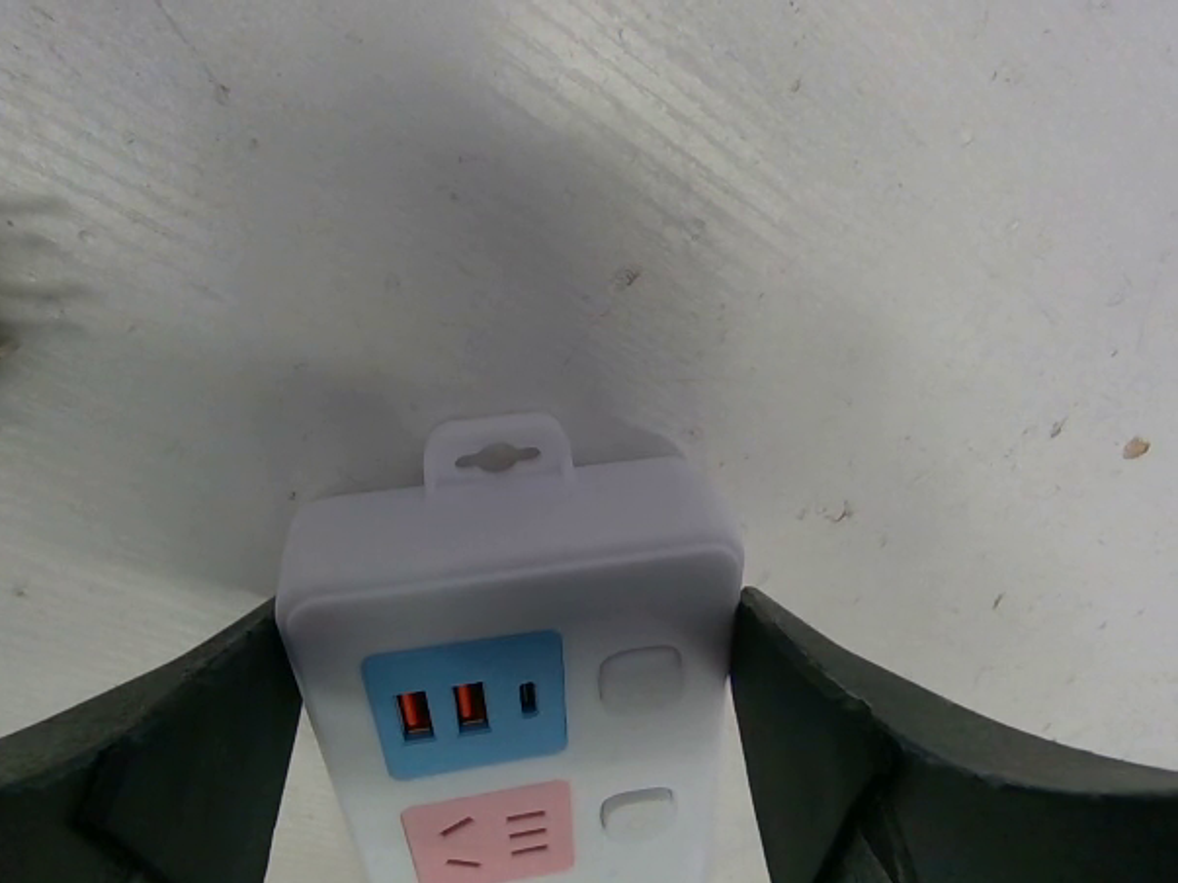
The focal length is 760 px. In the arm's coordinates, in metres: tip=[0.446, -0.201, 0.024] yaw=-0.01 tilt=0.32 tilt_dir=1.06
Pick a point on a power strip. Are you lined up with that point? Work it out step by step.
Power strip: pixel (506, 630)
Where the gripper would land: (523, 601)
Gap right in the image ≈ -0.005 m
Gap up in the image ≈ 0.013 m (measured parallel to the ground, though from here the point appears below the landing spot)
Image right, in the arm's axes = (cos(yaw), sin(yaw)) = (cos(-0.01), sin(-0.01)) = (1.000, -0.010)
Image up, in the arm's axes = (-sin(yaw), cos(yaw)) = (0.010, 1.000)
Move = gap right × image right + gap up × image up = -0.005 × (1.000, -0.010) + 0.013 × (0.010, 1.000) = (-0.005, 0.013) m
Goal = tip + move = (0.446, -0.201) + (-0.005, 0.013) = (0.441, -0.188) m
Length of the move = √((-0.005)² + 0.013²) = 0.014 m
Lined up (within 0.02 m)? 0.014 < 0.02, so yes
